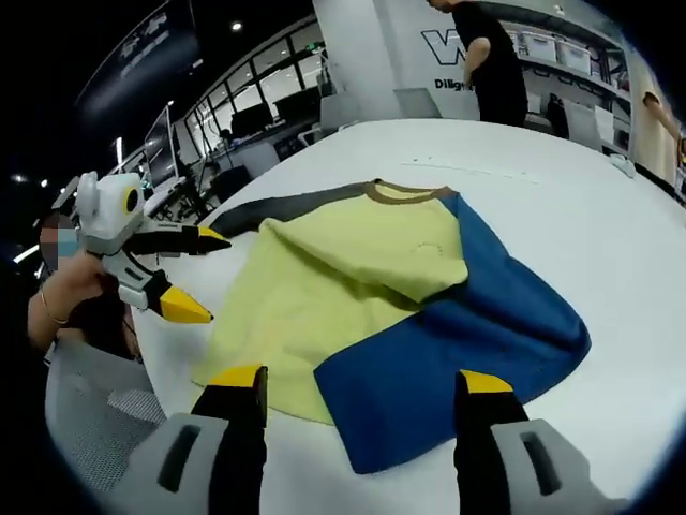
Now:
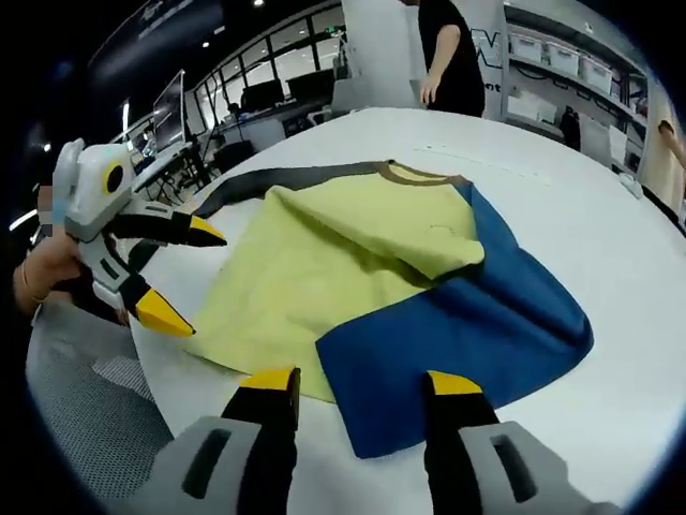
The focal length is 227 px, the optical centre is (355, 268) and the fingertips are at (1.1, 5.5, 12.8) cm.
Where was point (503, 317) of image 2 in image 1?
[494, 332]
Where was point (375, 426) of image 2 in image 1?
[372, 445]
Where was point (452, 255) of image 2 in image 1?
[436, 278]
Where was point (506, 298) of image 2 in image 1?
[495, 313]
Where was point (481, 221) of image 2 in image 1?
[467, 235]
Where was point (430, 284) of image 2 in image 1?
[417, 308]
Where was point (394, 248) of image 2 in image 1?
[380, 275]
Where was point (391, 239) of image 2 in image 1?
[377, 267]
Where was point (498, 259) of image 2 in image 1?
[484, 274]
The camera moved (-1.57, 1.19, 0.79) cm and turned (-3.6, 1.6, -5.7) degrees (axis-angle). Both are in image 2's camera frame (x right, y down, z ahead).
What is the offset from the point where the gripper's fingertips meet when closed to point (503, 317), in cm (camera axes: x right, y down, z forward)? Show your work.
In image 1: (494, 332)
Lens distortion: too large to triangulate
Depth by eye ~ 13.6 cm
Right of the camera ~ 10.6 cm
Down from the camera ~ 3.5 cm
Offset = (right, down, depth) - fingertips = (10.6, 3.5, 13.6) - (1.1, 5.5, 12.8) = (9.5, -2.0, 0.8) cm
Between the fingers? no
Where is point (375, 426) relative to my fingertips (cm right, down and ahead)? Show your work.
In image 1: (372, 445)
Lens distortion: too large to triangulate
Depth by eye ~ 10.6 cm
Right of the camera ~ 1.1 cm
Down from the camera ~ 9.0 cm
Offset = (right, down, depth) - fingertips = (1.1, 9.0, 10.6) - (1.1, 5.5, 12.8) = (0.0, 3.5, -2.2) cm
Between the fingers? no
